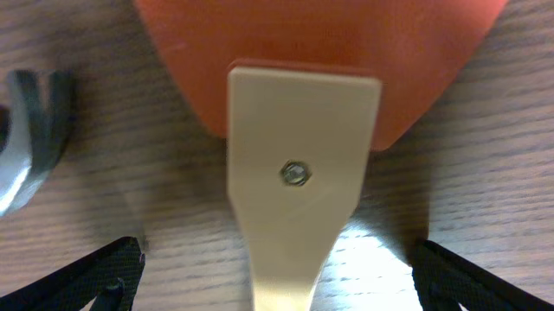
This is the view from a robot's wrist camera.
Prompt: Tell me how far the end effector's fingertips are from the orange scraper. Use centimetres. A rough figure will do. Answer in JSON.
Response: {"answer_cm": 6}

